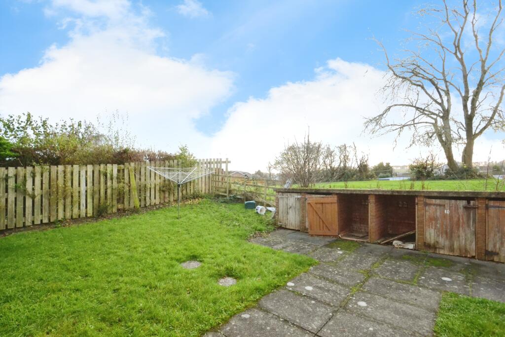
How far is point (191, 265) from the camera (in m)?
3.855
